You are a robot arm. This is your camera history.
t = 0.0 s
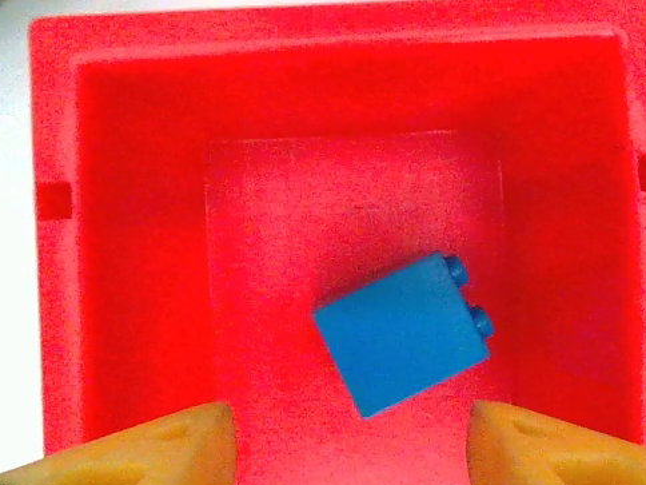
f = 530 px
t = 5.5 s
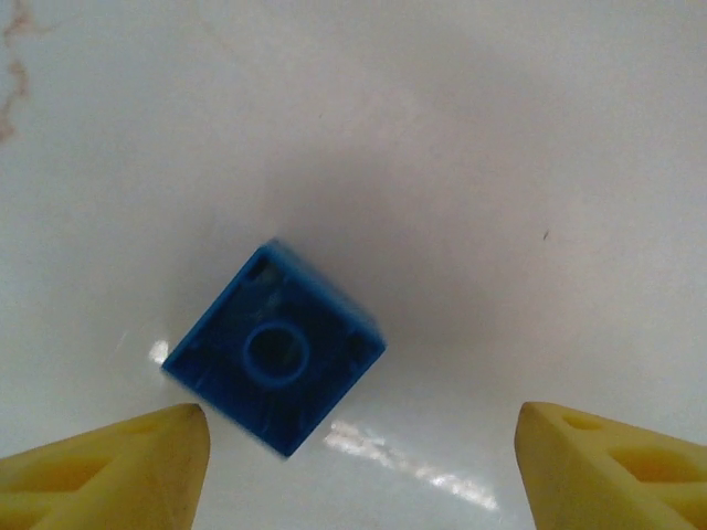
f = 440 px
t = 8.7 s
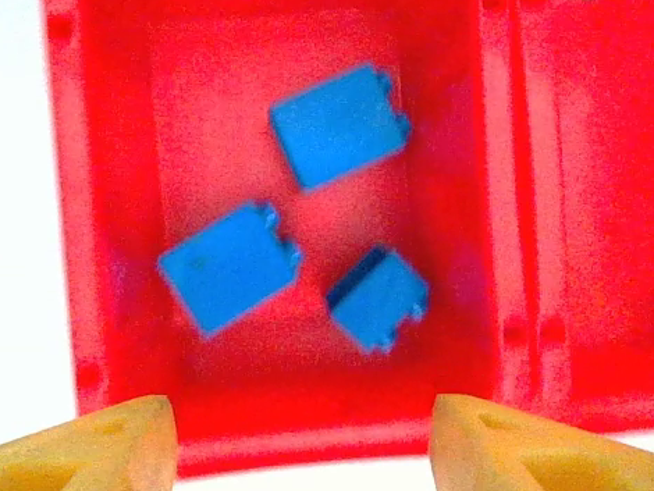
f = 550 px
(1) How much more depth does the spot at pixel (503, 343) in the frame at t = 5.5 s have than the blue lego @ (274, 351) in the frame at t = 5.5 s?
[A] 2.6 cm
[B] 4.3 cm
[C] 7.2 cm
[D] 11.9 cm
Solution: A
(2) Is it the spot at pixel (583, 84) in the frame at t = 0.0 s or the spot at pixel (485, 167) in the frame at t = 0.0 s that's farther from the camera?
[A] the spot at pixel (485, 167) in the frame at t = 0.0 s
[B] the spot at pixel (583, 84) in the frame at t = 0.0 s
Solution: A
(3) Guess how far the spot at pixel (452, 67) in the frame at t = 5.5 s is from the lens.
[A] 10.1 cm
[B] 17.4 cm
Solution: A
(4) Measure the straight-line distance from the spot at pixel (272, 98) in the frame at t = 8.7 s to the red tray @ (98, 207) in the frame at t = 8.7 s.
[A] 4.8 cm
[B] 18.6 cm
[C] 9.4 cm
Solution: C
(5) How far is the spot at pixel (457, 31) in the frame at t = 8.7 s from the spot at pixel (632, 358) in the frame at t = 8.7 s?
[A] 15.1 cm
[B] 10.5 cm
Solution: A
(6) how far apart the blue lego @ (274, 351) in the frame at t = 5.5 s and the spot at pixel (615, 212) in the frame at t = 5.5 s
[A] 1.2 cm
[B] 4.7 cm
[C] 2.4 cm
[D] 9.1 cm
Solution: D
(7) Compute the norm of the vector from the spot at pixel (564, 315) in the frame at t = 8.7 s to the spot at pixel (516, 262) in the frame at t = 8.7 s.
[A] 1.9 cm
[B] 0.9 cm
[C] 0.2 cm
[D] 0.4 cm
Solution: A
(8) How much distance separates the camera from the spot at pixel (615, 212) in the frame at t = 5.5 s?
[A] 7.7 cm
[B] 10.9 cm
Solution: B
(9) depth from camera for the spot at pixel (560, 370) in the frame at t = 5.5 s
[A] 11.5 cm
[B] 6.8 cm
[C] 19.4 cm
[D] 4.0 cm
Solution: A
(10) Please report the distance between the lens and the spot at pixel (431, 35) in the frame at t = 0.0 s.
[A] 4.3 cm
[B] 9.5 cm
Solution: B
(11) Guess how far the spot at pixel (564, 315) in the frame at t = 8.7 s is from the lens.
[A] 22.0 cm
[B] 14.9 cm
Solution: B
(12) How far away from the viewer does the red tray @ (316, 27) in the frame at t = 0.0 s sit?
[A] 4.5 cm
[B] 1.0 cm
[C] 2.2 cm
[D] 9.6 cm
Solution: D
